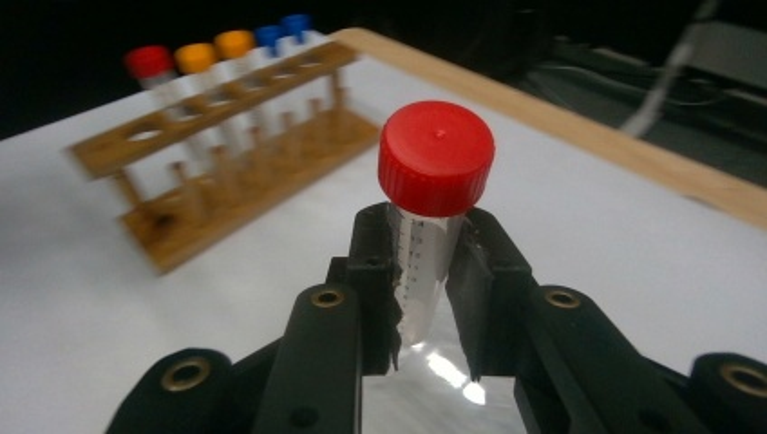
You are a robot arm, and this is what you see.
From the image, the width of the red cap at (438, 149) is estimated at 1.7cm.
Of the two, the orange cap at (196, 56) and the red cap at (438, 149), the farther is the orange cap.
